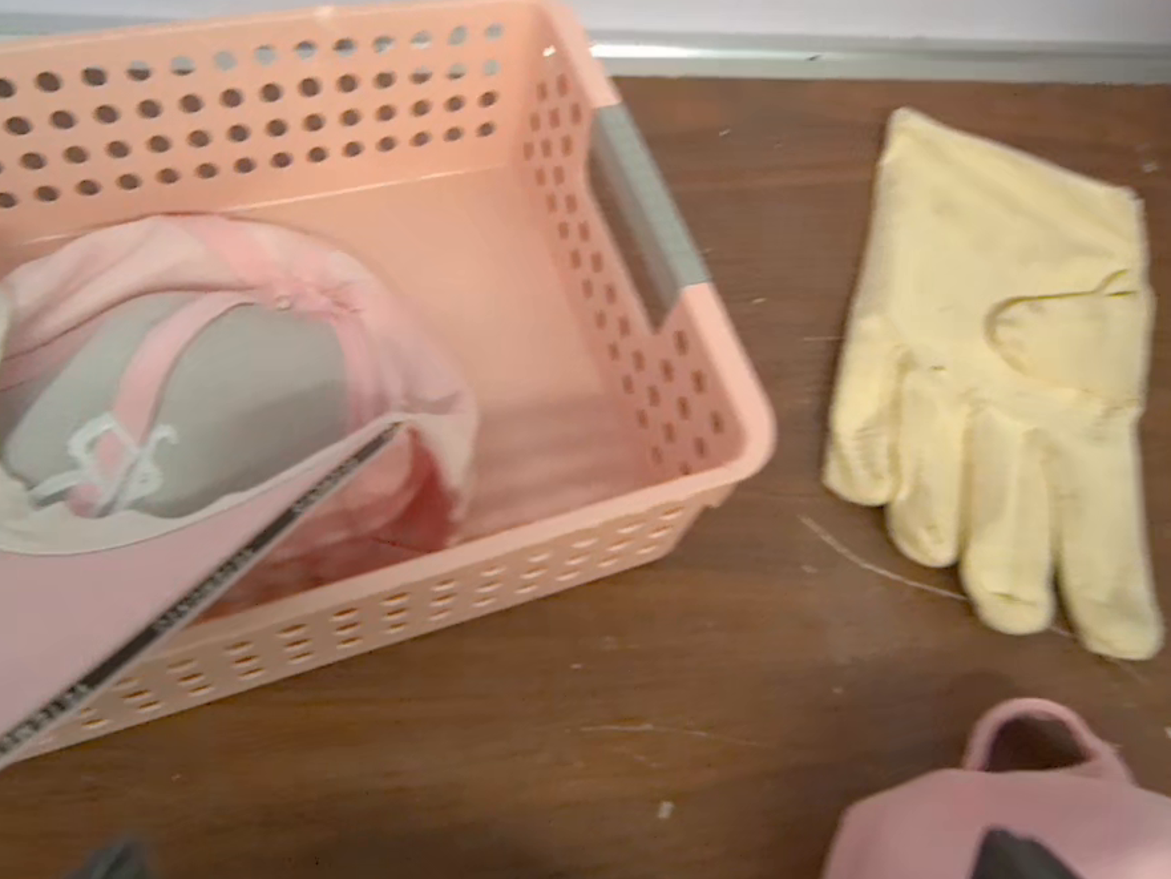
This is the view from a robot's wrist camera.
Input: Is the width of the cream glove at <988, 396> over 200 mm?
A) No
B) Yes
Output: A)
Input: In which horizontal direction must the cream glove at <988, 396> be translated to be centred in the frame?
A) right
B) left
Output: B)
